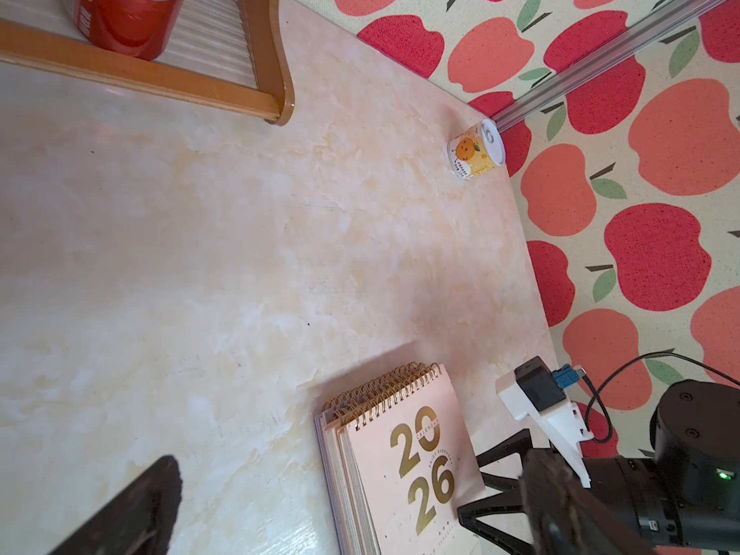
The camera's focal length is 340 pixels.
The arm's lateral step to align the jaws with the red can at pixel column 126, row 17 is 13.8 centimetres left.
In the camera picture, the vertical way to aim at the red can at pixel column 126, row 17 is up.
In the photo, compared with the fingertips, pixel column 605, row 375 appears higher.
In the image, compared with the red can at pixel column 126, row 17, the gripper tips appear lower.
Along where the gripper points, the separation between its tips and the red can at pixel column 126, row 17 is 19.5 centimetres.
